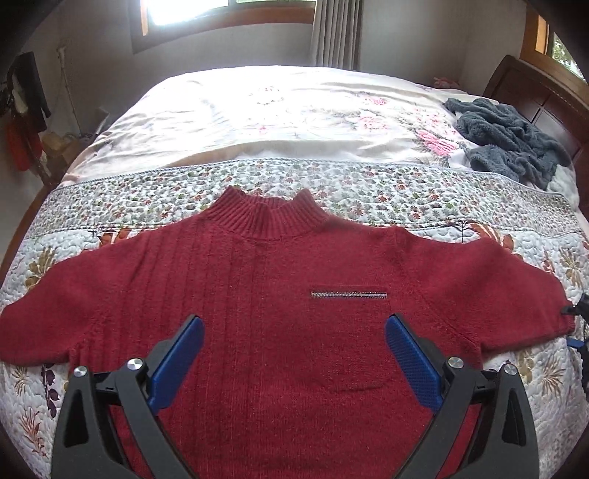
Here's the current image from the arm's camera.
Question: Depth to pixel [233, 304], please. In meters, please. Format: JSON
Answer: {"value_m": 0.219}

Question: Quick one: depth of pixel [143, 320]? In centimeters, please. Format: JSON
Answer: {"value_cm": 19.7}

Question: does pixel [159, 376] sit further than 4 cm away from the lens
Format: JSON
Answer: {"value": true}

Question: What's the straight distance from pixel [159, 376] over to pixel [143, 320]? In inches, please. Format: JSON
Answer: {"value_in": 7.1}

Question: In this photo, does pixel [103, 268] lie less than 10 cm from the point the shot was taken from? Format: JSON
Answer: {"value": false}

